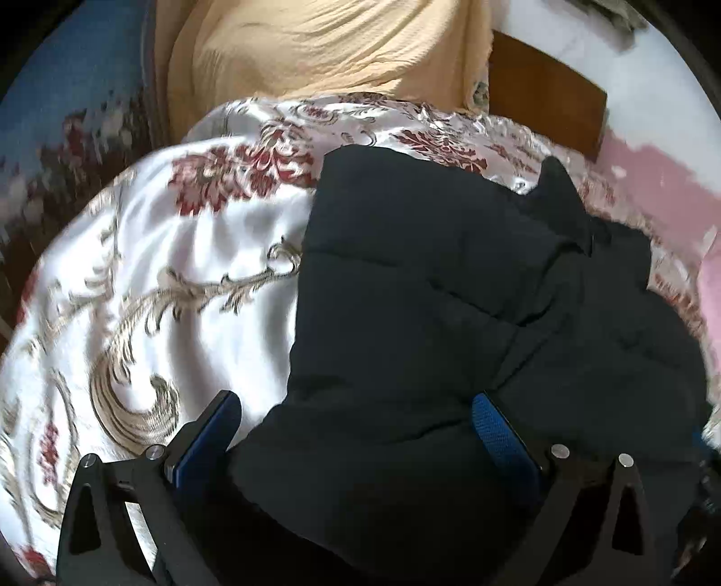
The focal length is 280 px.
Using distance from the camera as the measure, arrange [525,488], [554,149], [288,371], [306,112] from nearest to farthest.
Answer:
[525,488], [288,371], [306,112], [554,149]

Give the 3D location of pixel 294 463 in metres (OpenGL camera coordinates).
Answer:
(-0.023, -0.055, -0.089)

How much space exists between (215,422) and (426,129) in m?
0.51

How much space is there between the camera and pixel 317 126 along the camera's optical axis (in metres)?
0.28

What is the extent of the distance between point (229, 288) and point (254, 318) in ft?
0.09

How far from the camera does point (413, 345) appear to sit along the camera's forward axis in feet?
0.37

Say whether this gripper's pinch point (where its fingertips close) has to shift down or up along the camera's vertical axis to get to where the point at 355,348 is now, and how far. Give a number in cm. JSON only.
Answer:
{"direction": "up", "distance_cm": 2.1}

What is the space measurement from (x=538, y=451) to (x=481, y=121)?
111.3 cm

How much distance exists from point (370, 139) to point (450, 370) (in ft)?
1.12

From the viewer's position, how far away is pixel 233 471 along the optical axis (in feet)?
0.29

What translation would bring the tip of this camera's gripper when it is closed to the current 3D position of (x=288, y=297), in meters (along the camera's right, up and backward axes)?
(-0.040, 0.044, -0.026)

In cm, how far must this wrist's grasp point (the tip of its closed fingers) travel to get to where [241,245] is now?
11.5

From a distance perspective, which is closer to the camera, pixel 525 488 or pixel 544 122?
pixel 525 488

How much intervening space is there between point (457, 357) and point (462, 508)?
64 millimetres

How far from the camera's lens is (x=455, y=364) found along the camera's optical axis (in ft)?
0.37

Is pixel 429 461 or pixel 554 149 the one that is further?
pixel 554 149

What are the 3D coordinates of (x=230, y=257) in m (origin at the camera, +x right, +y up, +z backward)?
(-0.080, 0.035, -0.160)

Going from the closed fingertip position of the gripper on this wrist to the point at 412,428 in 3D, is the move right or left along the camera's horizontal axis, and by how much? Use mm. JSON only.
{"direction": "right", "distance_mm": 22}

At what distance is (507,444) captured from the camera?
78 mm

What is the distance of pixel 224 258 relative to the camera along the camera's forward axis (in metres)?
0.16

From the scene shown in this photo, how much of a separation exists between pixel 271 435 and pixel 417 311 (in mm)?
81

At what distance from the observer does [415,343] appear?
112mm

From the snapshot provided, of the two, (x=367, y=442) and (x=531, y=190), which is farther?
(x=531, y=190)

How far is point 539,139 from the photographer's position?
782mm

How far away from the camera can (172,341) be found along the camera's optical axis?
116mm

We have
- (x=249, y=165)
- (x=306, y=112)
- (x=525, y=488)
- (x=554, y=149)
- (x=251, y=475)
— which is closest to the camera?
(x=525, y=488)

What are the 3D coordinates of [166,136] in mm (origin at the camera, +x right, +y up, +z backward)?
(-683, 637, -664)
